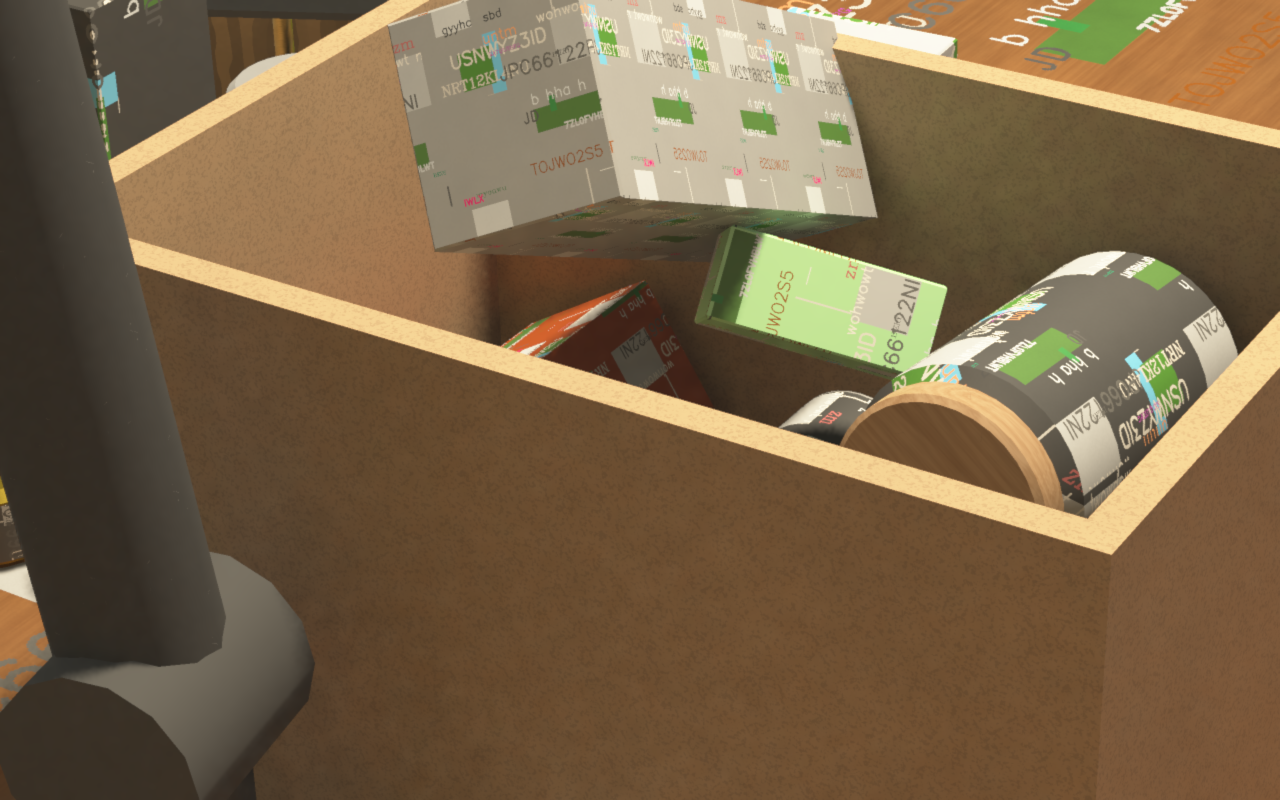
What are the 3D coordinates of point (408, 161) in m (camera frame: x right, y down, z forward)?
(-0.085, -0.088, 1.127)

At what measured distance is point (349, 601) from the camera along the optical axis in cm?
95.1

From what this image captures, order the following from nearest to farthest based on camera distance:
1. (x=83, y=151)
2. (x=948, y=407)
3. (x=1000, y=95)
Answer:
(x=83, y=151) < (x=948, y=407) < (x=1000, y=95)

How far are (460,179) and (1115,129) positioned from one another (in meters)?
0.237

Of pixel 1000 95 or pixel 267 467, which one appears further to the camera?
pixel 1000 95

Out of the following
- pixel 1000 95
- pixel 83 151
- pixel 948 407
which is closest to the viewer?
pixel 83 151

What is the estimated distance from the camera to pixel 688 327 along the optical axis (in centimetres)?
115.9

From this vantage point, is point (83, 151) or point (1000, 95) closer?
point (83, 151)

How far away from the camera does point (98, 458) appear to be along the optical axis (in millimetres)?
843

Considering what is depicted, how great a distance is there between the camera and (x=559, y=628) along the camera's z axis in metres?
0.906

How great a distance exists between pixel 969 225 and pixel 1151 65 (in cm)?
55.0

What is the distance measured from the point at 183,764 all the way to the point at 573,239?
0.210 metres

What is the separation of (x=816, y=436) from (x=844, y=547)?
0.695 feet

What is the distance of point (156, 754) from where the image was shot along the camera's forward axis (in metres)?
0.866

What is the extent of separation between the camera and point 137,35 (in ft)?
3.911

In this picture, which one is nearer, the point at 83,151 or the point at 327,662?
the point at 83,151

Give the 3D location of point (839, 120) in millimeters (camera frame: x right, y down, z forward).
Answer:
(69, -96, 1058)

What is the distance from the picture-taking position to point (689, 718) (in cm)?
89.3

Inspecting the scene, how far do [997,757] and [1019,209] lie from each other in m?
0.275

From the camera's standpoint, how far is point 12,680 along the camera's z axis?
3.705 ft

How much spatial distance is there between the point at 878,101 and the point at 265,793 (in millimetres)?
316

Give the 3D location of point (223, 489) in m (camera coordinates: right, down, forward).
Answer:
(-0.130, 0.028, 0.960)

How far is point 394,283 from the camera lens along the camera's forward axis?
1.140 meters
